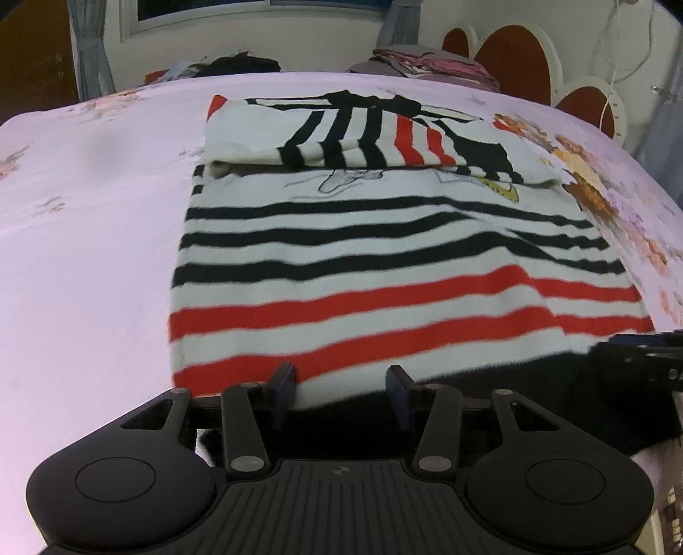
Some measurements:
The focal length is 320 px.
**The pink bedsheet near (x=86, y=213) — depth?**
approximately 21.5 centimetres

**Note to self: check how much farther the spot at pixel (x=274, y=303) is from the camera than the spot at pixel (x=429, y=458).**
approximately 12.0 centimetres

**Checking: how far is the spot at pixel (x=199, y=62) from my camera right now?**
approximately 104.4 centimetres

**What distance is the spot at pixel (x=155, y=368) from the camera at?**
approximately 14.9 centimetres

**The spot at pixel (x=154, y=72) or the spot at pixel (x=332, y=327), which one's closer?**
the spot at pixel (x=332, y=327)

**Looking at this photo, what's the depth of the spot at pixel (x=495, y=221)?**
approximately 26.8 centimetres

